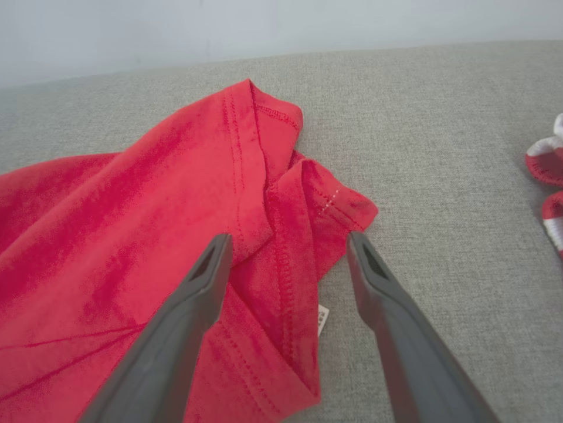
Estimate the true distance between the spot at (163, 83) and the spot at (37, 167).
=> 13.4 cm
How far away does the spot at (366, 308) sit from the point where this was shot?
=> 8.2 cm
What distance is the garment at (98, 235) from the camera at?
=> 14.9 cm
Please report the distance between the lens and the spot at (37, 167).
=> 16.7 cm
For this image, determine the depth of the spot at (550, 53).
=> 22.9 cm
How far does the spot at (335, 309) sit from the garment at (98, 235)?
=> 12.5 cm
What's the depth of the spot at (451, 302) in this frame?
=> 12.5 cm
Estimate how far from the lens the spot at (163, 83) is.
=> 26.2 cm
